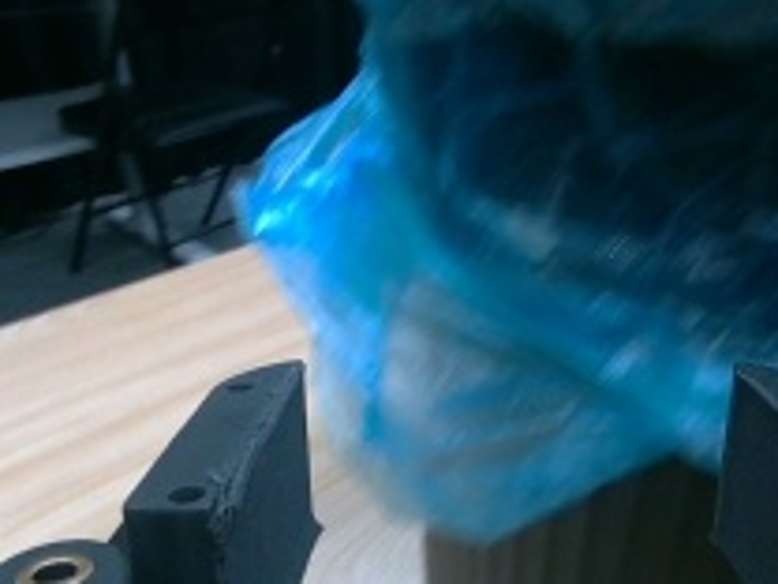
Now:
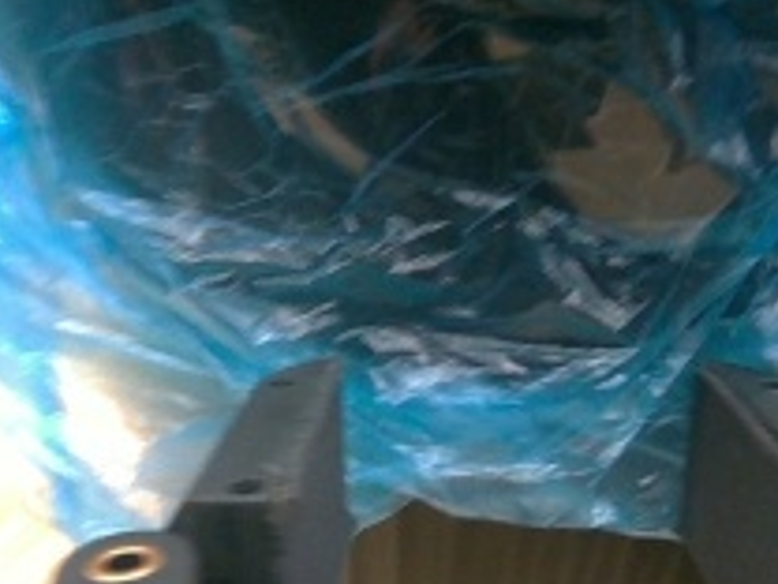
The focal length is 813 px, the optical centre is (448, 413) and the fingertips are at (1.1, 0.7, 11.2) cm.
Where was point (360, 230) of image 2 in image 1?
[675, 237]
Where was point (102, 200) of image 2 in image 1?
[487, 210]
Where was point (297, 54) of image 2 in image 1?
[650, 117]
